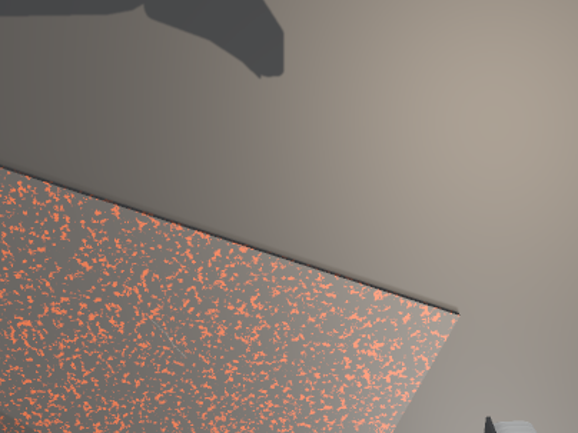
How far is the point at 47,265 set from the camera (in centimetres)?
23.9

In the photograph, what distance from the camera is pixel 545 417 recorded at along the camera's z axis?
0.899 feet

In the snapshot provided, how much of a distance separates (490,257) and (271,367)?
87mm

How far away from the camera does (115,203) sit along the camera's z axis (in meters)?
0.23

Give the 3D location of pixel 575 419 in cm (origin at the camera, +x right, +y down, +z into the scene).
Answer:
(11.1, 7.9, 27.4)

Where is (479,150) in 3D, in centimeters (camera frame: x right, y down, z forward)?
(6.0, -2.1, 22.5)

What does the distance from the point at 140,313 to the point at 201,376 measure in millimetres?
34

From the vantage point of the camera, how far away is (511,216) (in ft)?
0.77

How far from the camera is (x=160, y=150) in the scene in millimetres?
224

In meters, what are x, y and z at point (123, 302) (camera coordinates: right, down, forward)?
(-0.057, 0.030, 0.246)

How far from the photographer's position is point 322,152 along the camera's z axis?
0.737 ft

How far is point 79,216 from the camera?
0.23 m

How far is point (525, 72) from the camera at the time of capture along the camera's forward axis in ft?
0.70

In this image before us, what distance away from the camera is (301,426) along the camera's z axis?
0.893 ft
